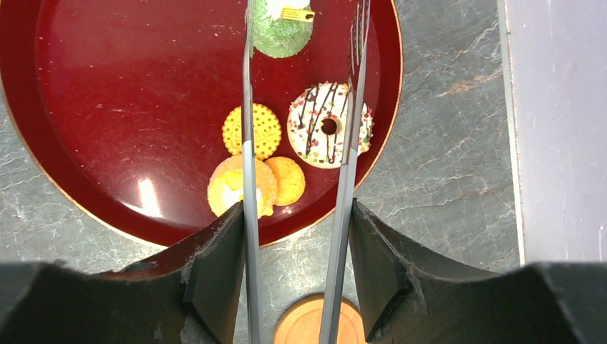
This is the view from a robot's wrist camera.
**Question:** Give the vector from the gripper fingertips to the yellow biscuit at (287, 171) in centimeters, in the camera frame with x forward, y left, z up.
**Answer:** [11.2, 1.1, 1.8]

